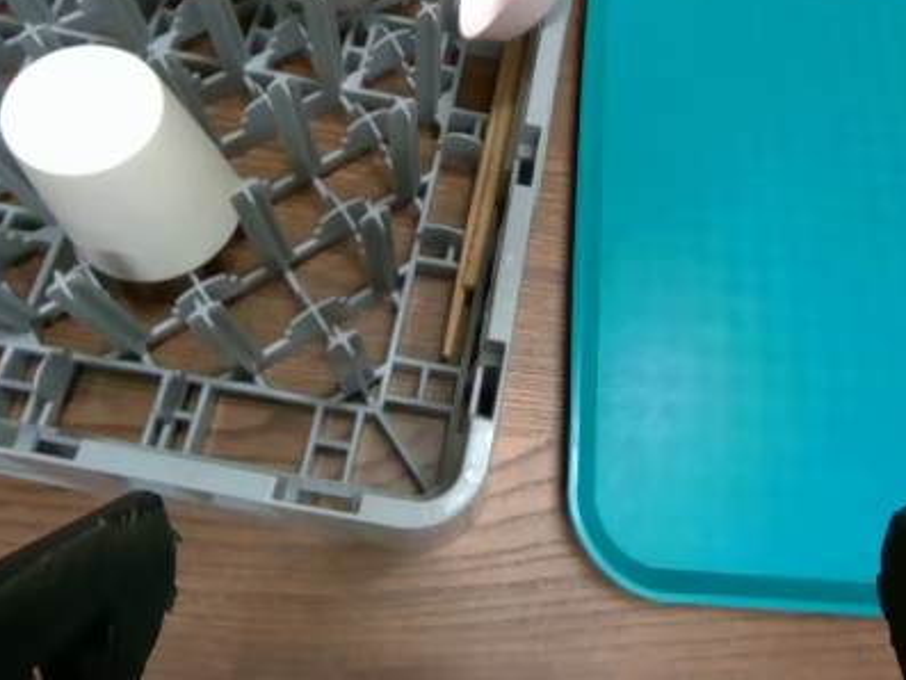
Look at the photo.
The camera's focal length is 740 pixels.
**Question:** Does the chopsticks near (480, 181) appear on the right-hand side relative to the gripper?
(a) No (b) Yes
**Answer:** (a) No

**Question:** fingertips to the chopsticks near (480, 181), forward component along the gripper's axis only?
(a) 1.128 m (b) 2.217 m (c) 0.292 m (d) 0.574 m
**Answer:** (c) 0.292 m

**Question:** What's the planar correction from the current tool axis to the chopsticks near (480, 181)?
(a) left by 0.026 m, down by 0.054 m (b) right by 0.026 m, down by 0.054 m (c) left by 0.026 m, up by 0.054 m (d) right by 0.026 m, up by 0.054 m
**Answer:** (a) left by 0.026 m, down by 0.054 m

